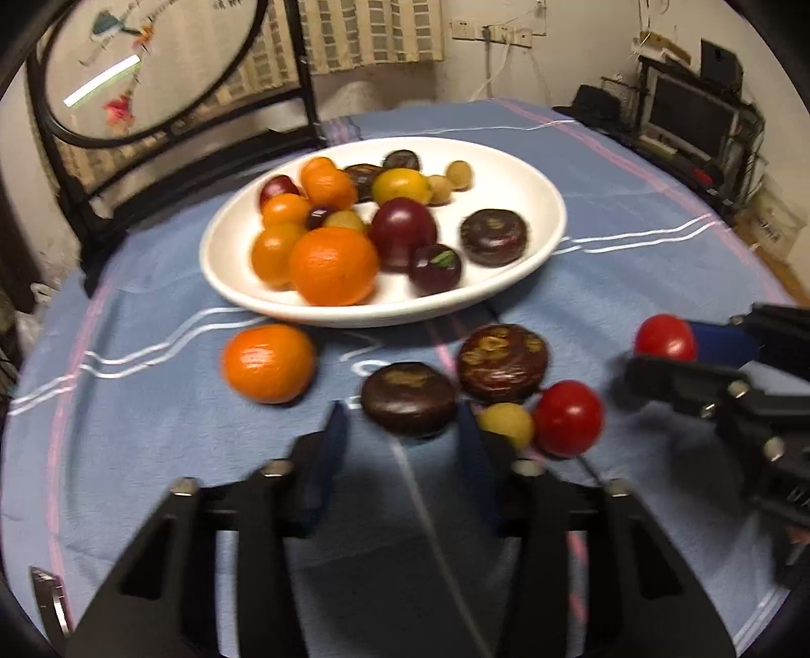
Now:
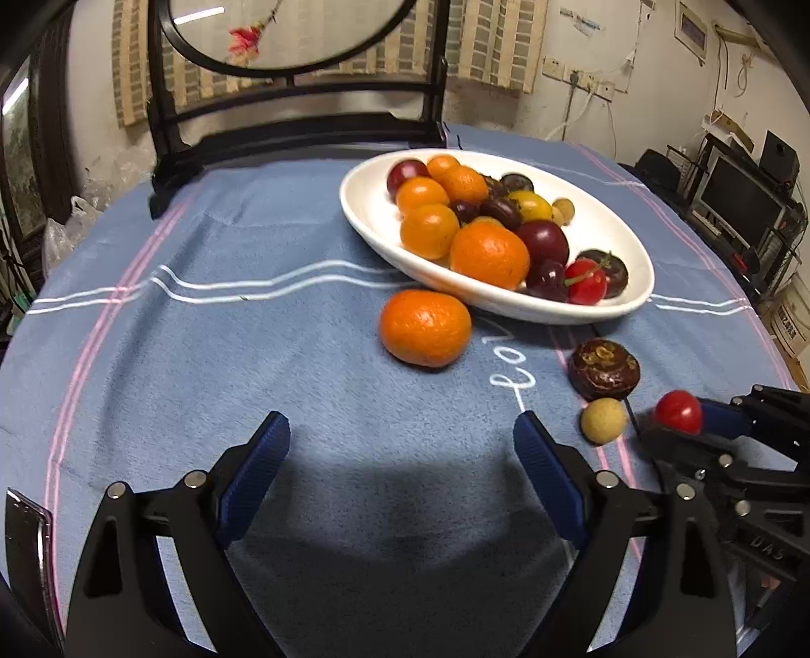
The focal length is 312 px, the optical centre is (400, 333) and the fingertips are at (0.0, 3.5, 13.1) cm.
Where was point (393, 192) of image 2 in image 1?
[262, 217]
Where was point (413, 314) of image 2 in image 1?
[239, 357]
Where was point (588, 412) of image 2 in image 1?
[484, 421]
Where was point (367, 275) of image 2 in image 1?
[237, 315]
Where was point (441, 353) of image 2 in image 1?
[273, 391]
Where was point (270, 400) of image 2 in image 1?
[170, 456]
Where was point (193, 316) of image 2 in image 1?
[115, 390]
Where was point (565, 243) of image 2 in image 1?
[428, 218]
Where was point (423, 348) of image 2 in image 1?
[255, 390]
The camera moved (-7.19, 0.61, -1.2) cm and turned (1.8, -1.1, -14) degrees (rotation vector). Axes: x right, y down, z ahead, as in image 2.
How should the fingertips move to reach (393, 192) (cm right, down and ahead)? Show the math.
Same point in image 1: (262, 217)
Lens distortion: too large to triangulate
Depth ~ 23.4 cm
Right of the camera ~ -0.6 cm
Down from the camera ~ -11.4 cm
Offset = (right, down, depth) - fingertips = (-0.6, -11.4, 23.4) - (0.0, 3.5, 13.1) = (-0.6, -14.9, 10.3) cm
Between the fingers? no
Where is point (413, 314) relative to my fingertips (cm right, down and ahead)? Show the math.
Same point in image 1: (239, 357)
Lens distortion: too large to triangulate
Depth ~ 13.1 cm
Right of the camera = (x - centre x) * depth / focal length = (413 - 400) * 13.1 / 312 = 0.5 cm
Down from the camera = (y - centre y) * depth / focal length = (314 - 333) * 13.1 / 312 = -0.8 cm
Offset = (right, down, depth) - fingertips = (0.5, -0.8, 13.1) - (0.0, 3.5, 13.1) = (0.5, -4.3, 0.0) cm
Between the fingers? no
